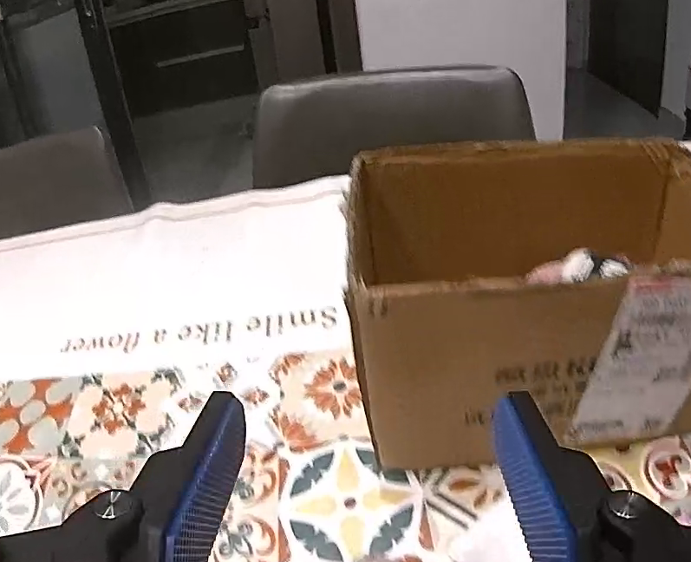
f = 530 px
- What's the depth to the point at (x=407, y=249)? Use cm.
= 37.8
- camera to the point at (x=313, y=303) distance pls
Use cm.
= 46.5
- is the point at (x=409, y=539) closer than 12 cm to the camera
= no
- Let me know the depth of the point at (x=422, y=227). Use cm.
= 36.6
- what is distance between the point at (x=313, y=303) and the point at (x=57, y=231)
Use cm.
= 42.2
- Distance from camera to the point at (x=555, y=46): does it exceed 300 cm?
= no
